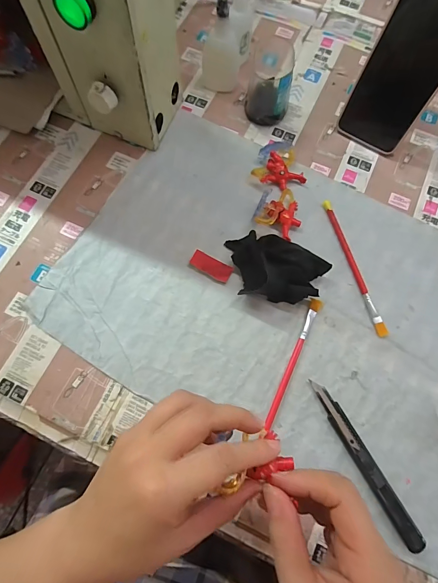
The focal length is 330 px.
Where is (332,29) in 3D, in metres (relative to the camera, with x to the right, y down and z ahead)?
(0.158, -0.364, 0.455)

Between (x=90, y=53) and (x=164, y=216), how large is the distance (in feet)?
0.511

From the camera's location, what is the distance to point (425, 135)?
40.1 centimetres

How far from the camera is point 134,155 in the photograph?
38.4 cm

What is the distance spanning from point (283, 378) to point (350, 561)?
0.500 feet

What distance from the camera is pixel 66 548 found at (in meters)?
0.187

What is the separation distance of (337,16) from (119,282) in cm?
47.8

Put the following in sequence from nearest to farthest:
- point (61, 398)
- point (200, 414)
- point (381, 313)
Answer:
point (200, 414), point (61, 398), point (381, 313)

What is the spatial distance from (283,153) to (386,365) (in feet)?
0.821

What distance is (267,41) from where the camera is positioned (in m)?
0.442

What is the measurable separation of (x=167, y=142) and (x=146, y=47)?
103mm

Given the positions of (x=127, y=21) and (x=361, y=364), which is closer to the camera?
(x=127, y=21)

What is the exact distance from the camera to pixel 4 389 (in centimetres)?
29.8

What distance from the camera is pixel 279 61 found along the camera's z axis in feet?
1.424

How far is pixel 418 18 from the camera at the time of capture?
0.295 m

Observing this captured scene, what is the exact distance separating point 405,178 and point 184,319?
303 millimetres

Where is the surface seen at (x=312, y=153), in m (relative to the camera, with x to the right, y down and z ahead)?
(0.111, -0.165, 0.391)

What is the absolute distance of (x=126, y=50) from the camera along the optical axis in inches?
10.88

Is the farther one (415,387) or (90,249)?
(90,249)

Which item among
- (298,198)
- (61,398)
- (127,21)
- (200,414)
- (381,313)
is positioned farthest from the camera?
(298,198)

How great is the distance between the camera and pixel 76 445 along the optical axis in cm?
28.9

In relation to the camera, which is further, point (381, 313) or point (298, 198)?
point (298, 198)

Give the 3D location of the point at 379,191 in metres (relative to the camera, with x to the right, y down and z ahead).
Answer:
(0.182, -0.114, 0.373)
